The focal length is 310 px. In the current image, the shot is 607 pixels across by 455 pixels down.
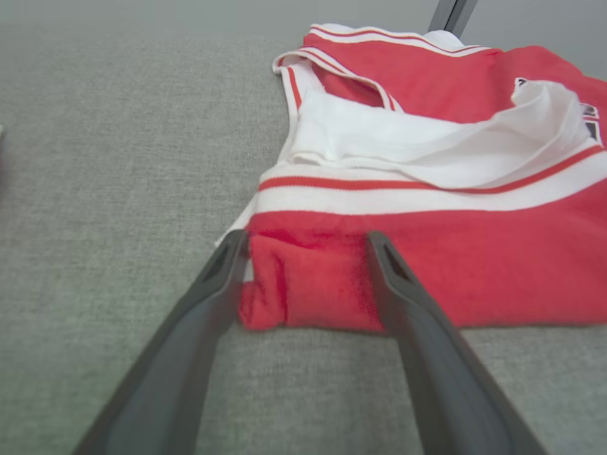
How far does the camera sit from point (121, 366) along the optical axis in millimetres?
87

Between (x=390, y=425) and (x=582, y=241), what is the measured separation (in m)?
0.095

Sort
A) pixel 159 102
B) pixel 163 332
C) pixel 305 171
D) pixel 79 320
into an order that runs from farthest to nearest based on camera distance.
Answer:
pixel 159 102
pixel 305 171
pixel 79 320
pixel 163 332

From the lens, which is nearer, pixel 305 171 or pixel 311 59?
pixel 305 171

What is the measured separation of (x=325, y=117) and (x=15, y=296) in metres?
0.126

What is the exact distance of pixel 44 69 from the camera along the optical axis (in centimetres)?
18.1

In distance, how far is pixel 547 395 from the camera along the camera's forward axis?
0.296 feet

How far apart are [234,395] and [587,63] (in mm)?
830

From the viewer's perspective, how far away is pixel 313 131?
0.127 m

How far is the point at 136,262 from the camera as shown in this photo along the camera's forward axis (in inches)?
4.14

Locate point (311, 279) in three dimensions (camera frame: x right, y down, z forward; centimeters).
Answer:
(0.3, 1.6, 9.6)

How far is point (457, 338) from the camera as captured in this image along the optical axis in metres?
0.066

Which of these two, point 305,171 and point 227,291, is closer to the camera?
point 227,291

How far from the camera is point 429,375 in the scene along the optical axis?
0.204ft

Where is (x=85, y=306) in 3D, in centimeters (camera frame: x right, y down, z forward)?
(-6.6, 2.4, 9.5)

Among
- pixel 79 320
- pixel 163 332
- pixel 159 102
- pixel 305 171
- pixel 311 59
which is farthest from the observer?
pixel 311 59

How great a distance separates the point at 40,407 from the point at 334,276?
8.5 cm

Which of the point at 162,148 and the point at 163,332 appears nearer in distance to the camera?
the point at 163,332

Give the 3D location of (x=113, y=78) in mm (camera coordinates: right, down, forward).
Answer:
(-109, -86, 178)

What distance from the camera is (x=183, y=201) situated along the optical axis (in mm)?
122

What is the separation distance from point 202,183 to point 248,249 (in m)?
0.044

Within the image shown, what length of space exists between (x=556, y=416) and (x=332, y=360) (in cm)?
6.9

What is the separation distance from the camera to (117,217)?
11.6 cm
